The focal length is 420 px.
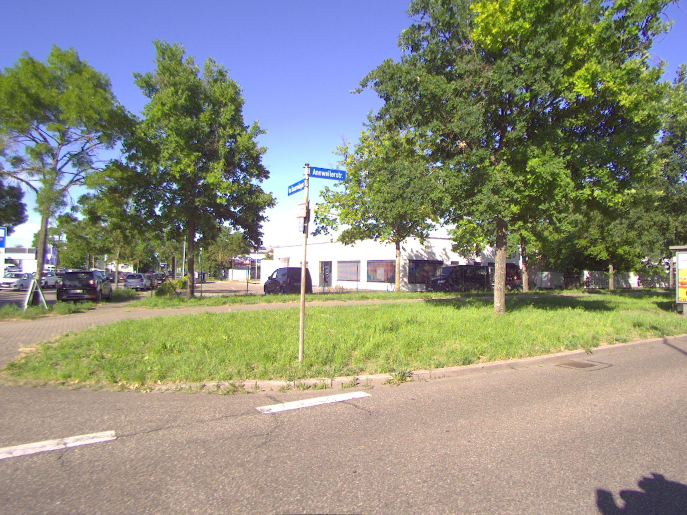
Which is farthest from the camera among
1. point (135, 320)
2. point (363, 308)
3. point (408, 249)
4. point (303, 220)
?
point (408, 249)

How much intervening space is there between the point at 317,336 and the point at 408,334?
5.72 ft

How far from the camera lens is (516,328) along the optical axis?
972 centimetres

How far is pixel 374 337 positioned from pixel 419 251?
2935cm

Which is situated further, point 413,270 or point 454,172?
point 413,270

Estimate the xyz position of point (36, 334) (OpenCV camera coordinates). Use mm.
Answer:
(-7274, 1747, 9649)

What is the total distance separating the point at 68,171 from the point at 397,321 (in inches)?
523

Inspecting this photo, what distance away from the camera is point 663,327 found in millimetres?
10882

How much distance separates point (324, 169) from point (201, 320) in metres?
6.26

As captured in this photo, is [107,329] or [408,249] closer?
[107,329]

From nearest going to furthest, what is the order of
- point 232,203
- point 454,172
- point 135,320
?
point 135,320 → point 454,172 → point 232,203

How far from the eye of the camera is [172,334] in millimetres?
8302

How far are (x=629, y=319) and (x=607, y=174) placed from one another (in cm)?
407

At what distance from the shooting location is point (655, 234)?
790 inches

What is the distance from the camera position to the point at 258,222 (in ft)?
71.6

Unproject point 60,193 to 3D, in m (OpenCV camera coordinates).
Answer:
(-8.71, -1.91, 12.62)

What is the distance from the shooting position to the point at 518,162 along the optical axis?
11.5 m

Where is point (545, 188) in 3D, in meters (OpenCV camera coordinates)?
(4.82, -1.60, 10.41)

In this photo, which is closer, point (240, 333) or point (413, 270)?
point (240, 333)

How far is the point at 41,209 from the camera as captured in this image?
39.7ft

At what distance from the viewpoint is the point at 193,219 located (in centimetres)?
1805

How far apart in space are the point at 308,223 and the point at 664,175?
66.2ft

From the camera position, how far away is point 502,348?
7350mm
